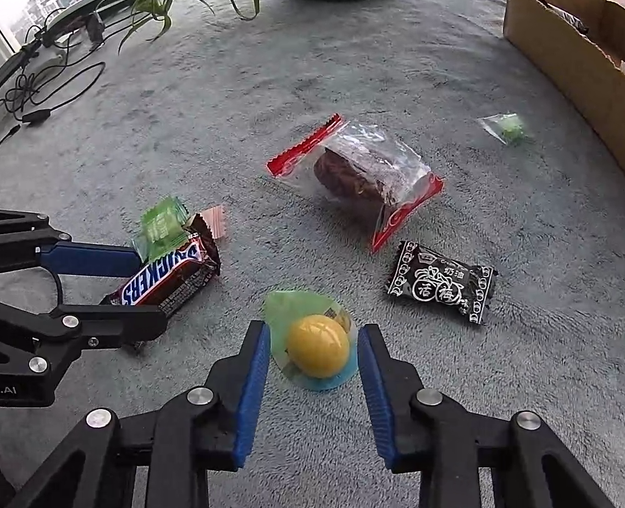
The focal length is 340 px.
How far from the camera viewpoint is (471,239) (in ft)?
0.523

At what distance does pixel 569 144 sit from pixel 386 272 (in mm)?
164

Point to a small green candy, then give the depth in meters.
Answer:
(508, 127), 0.175 meters

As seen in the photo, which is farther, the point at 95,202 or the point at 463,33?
the point at 463,33

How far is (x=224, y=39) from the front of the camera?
1.009 ft

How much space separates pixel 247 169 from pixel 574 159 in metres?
0.219

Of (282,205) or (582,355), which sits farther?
(282,205)

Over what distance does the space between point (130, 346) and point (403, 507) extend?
0.522ft

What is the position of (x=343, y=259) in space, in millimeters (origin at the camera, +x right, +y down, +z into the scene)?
(15, 3, 167)

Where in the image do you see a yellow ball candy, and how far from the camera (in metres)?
(319, 345), 0.133 metres

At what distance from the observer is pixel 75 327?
105 mm

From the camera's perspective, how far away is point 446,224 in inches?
6.52

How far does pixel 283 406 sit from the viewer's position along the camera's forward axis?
0.139 meters

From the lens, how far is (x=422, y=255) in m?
0.153

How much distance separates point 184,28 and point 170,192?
30.2 centimetres

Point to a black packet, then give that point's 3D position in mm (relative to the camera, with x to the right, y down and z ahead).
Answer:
(443,281), at (58, 12, 144)

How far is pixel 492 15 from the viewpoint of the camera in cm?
26.4

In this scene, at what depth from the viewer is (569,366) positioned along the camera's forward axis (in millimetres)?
120

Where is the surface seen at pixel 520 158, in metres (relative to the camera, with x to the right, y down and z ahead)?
(0.130, -0.059, 0.176)

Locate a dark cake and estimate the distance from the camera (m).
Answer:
(359, 180), 0.151 m

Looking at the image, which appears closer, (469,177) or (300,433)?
(300,433)
